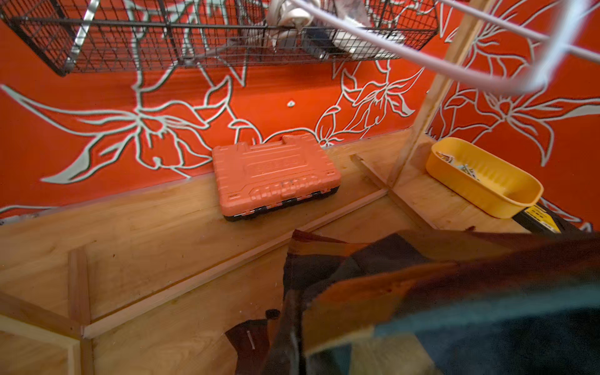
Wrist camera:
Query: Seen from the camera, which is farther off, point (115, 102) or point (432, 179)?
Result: point (432, 179)
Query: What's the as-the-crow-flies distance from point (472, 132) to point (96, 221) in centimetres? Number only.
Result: 106.0
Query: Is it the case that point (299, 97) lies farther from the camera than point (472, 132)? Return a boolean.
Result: False
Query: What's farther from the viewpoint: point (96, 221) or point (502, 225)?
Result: point (502, 225)
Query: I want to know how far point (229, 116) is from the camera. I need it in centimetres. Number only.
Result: 48.8
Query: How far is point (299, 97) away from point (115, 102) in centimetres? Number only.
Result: 37.5
